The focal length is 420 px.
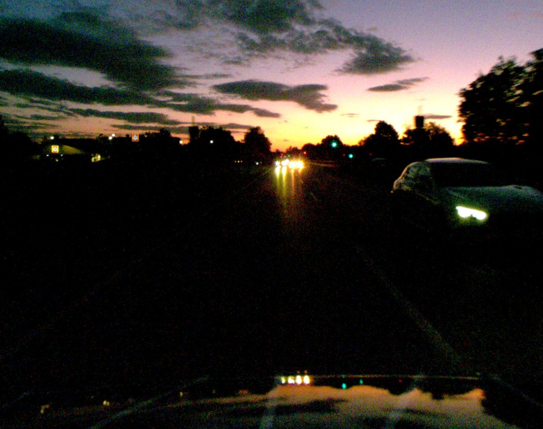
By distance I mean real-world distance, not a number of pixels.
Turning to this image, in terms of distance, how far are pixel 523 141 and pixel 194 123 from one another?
32579 millimetres

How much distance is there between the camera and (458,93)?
4155 cm

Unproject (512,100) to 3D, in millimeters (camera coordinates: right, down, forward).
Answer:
(22613, -10572, 37491)

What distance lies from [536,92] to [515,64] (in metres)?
6.78

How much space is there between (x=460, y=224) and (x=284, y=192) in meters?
13.4

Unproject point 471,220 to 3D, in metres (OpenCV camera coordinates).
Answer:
(3.60, 0.08, 7.49)

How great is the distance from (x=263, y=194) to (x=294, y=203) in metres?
4.38

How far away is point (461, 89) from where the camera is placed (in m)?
40.6

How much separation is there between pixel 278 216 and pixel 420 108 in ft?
38.4

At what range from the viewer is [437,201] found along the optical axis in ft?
25.6

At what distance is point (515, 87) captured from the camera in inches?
1421

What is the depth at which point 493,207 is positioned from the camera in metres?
7.52

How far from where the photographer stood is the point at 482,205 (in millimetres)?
7503

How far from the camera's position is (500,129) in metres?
38.2

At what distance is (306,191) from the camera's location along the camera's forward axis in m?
20.6

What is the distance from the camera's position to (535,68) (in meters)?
30.7

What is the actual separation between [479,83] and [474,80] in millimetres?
1756

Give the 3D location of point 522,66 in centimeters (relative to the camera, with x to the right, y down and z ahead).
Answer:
(2283, -1334, 3599)
